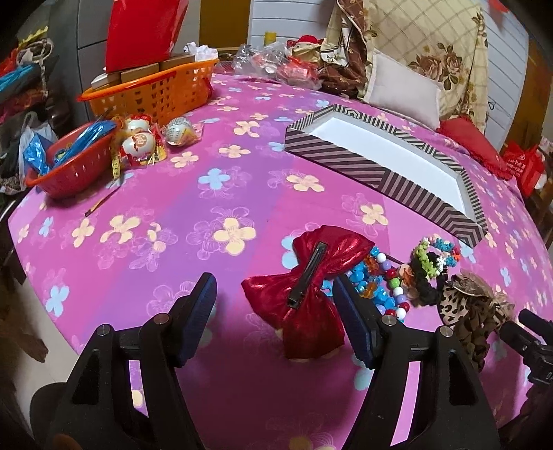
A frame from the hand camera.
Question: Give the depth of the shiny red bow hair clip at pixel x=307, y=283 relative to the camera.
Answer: 14.1 cm

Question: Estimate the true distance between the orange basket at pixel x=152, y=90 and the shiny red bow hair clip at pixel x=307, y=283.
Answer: 37.1 cm

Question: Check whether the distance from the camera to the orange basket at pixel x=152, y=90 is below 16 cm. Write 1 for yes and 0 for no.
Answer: 0

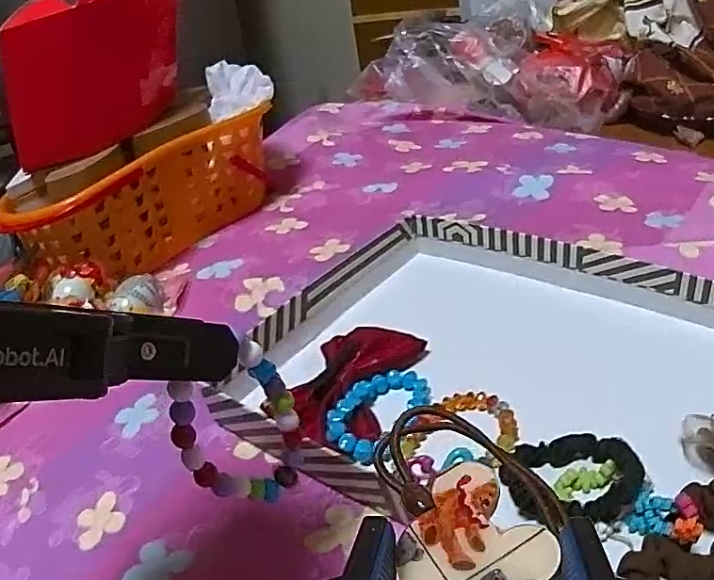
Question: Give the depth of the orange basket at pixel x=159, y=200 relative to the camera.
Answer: 56.6 cm

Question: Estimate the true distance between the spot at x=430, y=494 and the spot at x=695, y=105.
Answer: 85.1 cm

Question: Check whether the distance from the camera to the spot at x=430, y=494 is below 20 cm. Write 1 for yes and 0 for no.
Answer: 1

